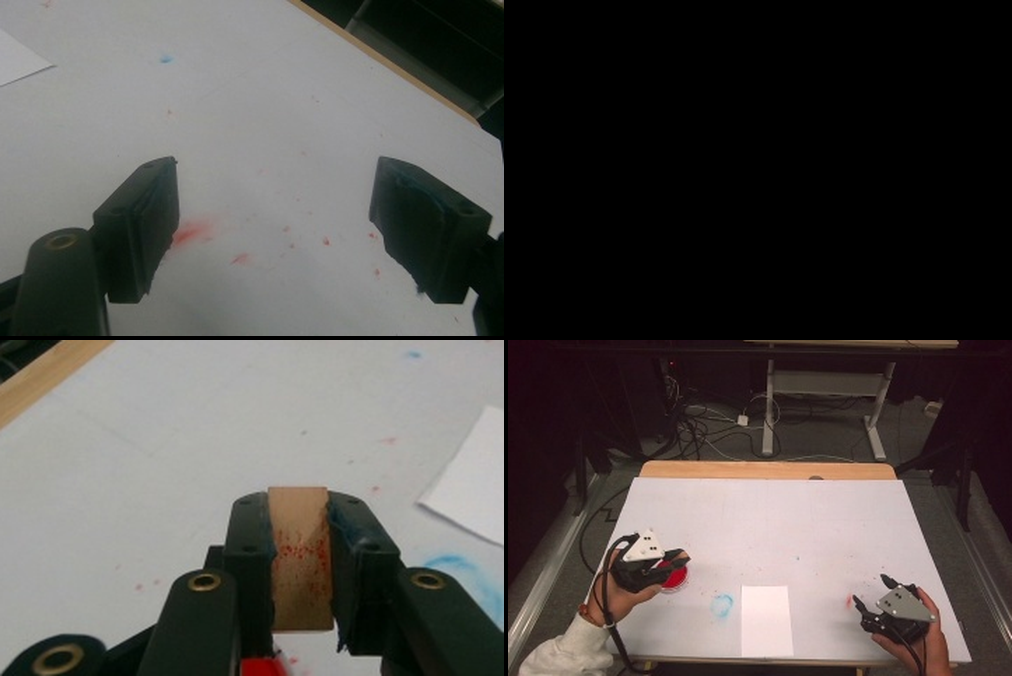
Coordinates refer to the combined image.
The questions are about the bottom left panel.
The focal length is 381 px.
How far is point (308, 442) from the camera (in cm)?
28.2
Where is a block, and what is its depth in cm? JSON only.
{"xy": [301, 557], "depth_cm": 10.5}
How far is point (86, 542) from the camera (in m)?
0.266
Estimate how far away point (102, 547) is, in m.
0.262
